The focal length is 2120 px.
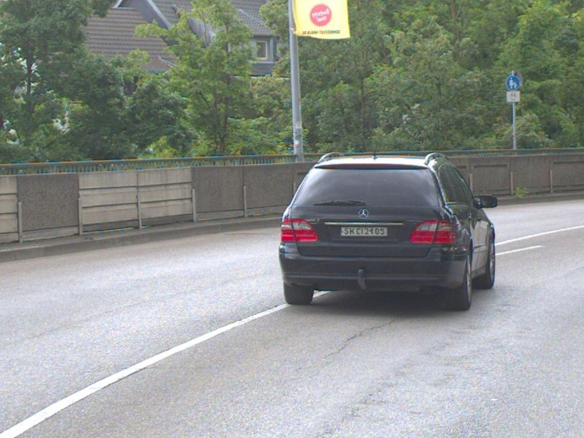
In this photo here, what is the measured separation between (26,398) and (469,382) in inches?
128

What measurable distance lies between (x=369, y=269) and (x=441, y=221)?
0.78 meters

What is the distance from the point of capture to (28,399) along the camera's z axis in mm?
13344

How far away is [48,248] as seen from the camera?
2717 cm

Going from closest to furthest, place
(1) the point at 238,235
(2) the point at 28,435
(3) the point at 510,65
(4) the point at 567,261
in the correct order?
(2) the point at 28,435
(4) the point at 567,261
(1) the point at 238,235
(3) the point at 510,65

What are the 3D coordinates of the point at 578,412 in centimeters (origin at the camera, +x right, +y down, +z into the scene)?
(176, 118, 1302)

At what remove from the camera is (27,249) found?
2674cm

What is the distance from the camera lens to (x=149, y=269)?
83.9 feet

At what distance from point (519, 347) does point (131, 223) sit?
1446cm

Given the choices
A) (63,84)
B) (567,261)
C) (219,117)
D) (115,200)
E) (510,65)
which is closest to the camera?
(567,261)

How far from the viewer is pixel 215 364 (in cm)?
1540

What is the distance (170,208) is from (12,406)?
19685mm

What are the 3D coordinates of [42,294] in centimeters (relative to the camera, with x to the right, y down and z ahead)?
(-256, 78, 2166)

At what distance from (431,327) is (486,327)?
1.68 ft

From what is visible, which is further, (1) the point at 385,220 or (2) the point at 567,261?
(2) the point at 567,261

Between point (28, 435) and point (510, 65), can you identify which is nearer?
point (28, 435)

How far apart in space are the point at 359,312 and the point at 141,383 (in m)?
6.21

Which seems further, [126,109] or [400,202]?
[126,109]

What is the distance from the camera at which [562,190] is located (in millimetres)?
48935

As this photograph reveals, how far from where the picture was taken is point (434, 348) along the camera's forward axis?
56.1ft

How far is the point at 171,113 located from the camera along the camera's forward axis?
45479 mm

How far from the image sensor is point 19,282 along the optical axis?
75.7ft

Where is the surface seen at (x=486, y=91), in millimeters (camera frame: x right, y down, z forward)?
(5614, -3656, 61337)
